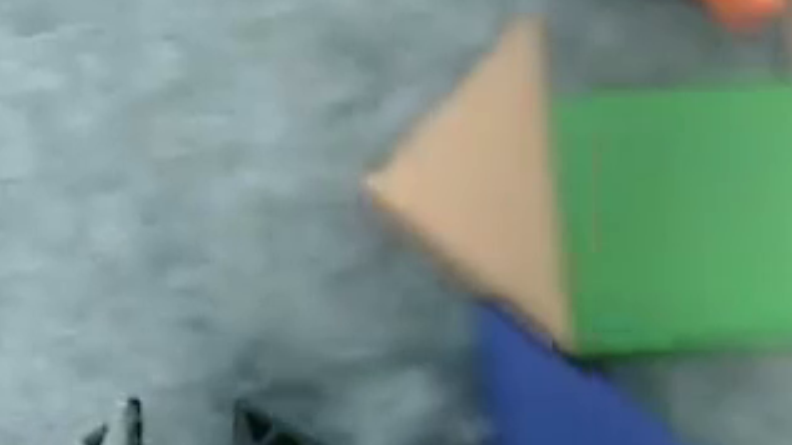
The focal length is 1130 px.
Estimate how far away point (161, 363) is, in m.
0.154
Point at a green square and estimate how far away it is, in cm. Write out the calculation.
Position in the image: (698, 228)
Endpoints: (690, 88), (705, 347)
Span in pixels = √((705 − 690)² + (347 − 88)²) = 259 px
Physical span ≈ 3.5 cm
Distance = focal length × physical span / span in pixels = 1130 × 3.5 / 259 = 15.3 cm
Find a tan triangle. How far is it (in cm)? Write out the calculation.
Position in the image: (468, 186)
Endpoints: (374, 198), (553, 180)
Span in pixels = √((553 − 374)² + (198 − 180)²) = 180 px
Physical span ≈ 2.4 cm
Distance = focal length × physical span / span in pixels = 1130 × 2.4 / 180 = 15.1 cm
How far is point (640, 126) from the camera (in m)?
0.149
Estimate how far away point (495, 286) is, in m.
0.145
